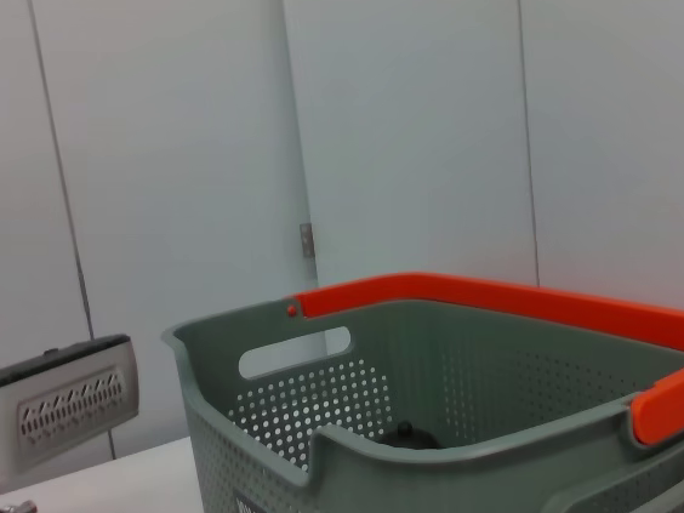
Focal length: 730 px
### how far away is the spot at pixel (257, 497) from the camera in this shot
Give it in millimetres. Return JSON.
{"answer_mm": 432}

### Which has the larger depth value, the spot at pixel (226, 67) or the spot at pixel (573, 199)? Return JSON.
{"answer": "spot at pixel (226, 67)"}

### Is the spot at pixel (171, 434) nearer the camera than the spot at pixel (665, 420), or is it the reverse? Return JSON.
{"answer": "spot at pixel (665, 420)"}

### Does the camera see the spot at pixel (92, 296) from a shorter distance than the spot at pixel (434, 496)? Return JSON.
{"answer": false}

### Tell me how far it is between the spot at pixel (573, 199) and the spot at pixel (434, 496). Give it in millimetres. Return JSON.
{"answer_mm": 293}

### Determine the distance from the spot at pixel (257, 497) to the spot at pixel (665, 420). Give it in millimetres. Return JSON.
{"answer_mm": 228}

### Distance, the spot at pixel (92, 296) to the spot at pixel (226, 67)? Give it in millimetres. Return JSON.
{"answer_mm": 287}

